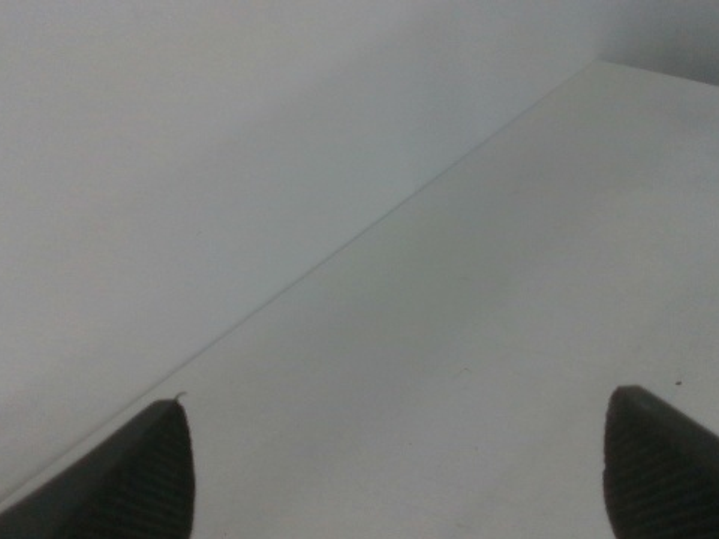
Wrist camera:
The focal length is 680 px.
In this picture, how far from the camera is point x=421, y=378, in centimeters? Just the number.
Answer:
55.0
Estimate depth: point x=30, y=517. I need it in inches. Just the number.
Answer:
3.1
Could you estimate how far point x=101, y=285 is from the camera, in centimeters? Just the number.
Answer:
55.9
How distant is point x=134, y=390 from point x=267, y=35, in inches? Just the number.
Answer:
13.1
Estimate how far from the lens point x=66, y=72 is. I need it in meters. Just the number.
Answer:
0.473
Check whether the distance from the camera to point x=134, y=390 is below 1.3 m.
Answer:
Yes.
